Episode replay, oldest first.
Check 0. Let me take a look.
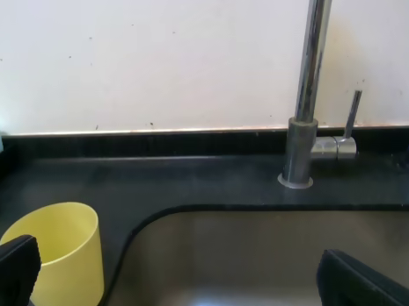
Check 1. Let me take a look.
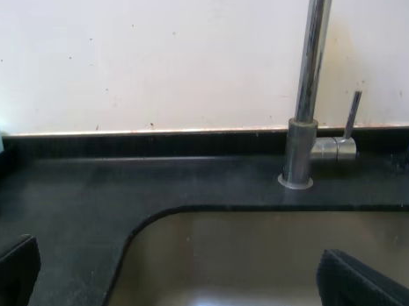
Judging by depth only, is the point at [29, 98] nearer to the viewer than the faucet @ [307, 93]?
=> no
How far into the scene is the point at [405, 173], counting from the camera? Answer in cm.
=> 46.6
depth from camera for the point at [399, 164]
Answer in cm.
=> 49.1
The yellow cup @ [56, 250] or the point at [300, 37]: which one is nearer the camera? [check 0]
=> yellow cup @ [56, 250]
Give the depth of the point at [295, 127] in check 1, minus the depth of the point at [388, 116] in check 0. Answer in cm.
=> -12.4
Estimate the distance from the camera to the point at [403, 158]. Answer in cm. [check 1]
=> 50.9
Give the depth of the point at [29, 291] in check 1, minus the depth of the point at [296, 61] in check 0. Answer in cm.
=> -38.5
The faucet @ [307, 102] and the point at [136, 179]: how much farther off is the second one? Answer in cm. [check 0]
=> 7.5
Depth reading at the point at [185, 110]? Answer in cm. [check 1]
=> 50.1
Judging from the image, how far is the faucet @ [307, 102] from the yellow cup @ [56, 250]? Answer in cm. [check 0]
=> 34.1
